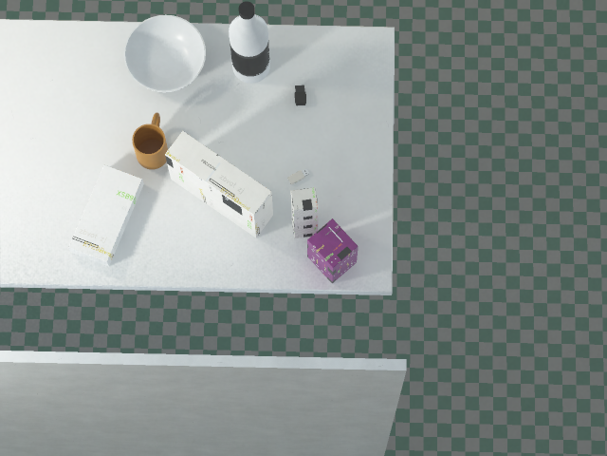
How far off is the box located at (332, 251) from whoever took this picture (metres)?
3.53

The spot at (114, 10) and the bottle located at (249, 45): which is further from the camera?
spot at (114, 10)

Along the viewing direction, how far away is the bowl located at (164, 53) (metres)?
3.77

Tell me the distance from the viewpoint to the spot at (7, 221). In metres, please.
3.68

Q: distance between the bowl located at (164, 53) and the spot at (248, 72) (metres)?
0.19

